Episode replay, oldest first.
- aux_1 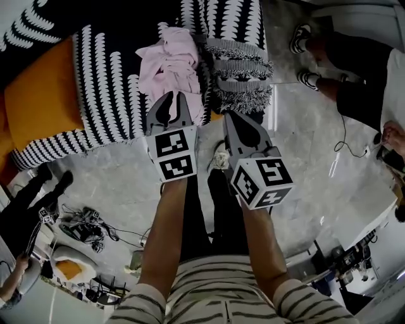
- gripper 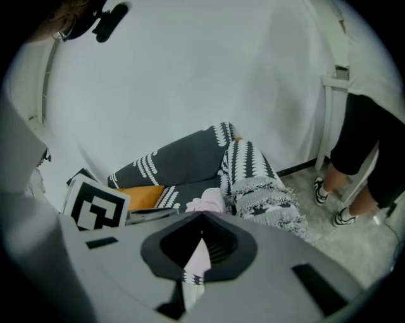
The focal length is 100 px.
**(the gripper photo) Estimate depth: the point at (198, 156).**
approximately 0.582 meters

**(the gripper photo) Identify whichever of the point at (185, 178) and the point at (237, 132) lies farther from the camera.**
the point at (185, 178)

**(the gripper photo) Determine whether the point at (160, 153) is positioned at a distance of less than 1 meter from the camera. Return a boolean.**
true

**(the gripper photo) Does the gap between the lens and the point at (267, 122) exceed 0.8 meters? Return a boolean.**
false

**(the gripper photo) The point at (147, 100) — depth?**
approximately 0.475 meters

